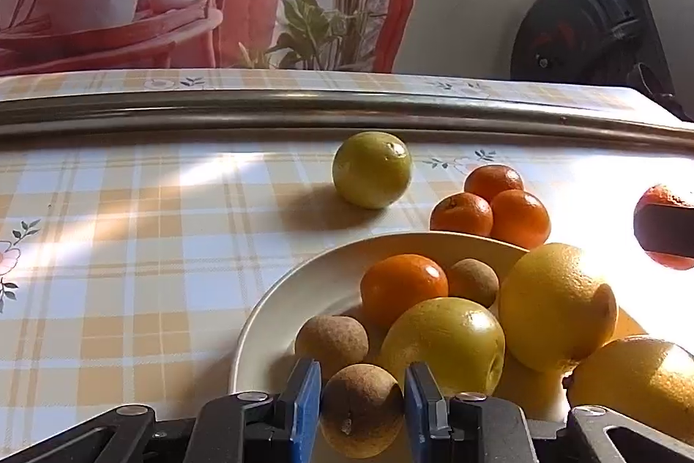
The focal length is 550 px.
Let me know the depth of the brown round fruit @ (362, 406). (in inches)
About 5.5 inches from the camera.
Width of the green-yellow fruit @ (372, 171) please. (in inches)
Looks like 1.9 inches.
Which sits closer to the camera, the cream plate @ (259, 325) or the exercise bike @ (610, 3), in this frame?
Going with the cream plate.
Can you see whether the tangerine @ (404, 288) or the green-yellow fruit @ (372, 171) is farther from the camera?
It's the green-yellow fruit.
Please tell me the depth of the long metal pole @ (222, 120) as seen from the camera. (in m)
It's about 0.363 meters away.
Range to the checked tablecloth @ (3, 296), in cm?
About 22.0 centimeters from the camera.
